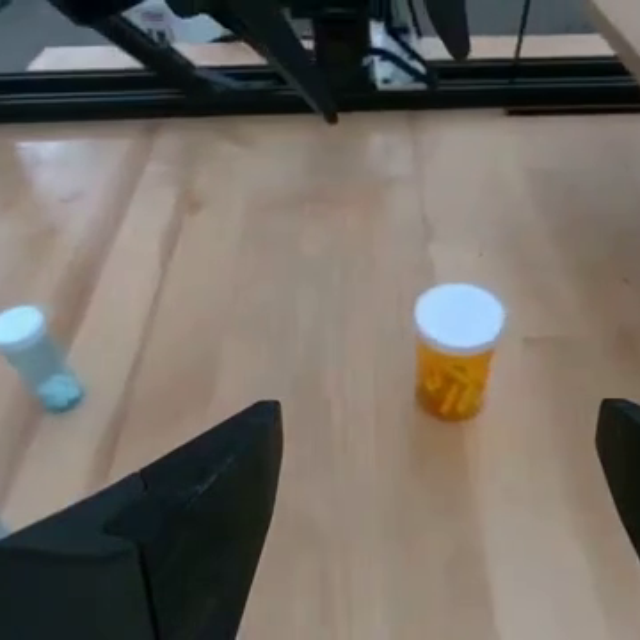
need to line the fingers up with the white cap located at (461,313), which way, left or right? right
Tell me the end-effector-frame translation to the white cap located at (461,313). Right by 28mm / down by 40mm / forward by 173mm.
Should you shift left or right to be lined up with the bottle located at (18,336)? left
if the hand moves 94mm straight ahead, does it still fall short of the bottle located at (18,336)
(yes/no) Yes.
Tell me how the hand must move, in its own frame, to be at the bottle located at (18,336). Left by 190mm / down by 49mm / forward by 165mm.
